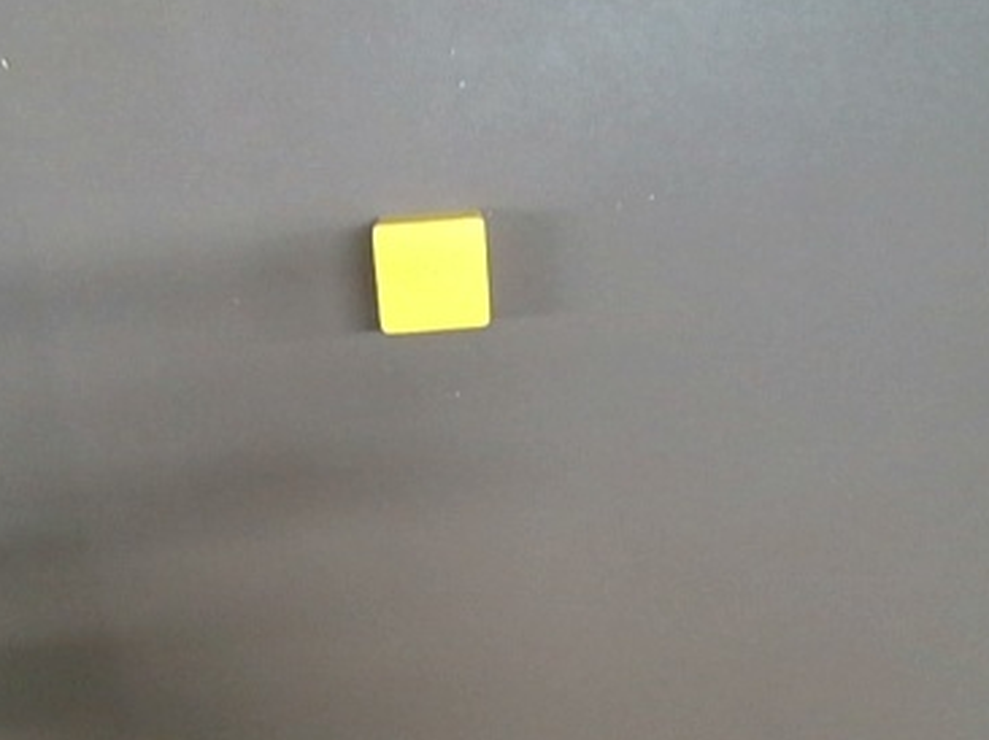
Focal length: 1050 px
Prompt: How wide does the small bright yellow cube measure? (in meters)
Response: 0.05 metres

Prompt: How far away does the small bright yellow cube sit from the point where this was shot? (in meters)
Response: 0.48 metres

